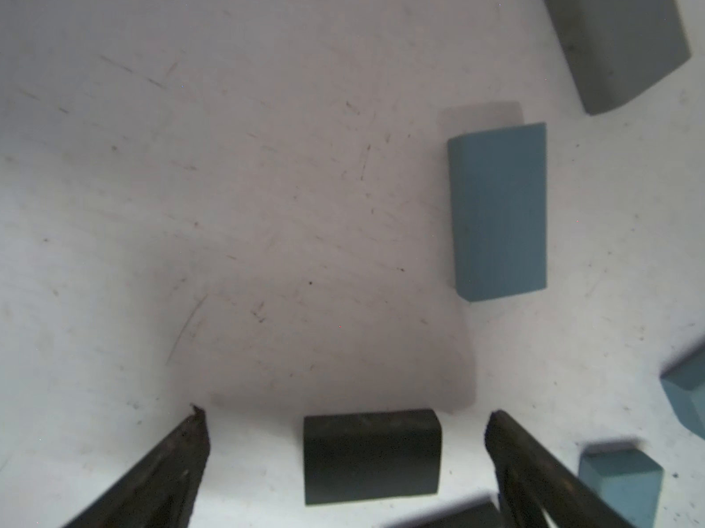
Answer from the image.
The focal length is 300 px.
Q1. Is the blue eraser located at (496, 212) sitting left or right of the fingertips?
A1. right

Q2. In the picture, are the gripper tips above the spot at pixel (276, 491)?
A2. yes

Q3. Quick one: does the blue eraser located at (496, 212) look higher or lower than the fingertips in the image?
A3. higher

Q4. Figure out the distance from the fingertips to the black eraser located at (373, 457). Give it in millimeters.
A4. 13 millimeters

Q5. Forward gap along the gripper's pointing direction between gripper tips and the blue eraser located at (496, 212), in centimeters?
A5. 1.7 centimeters

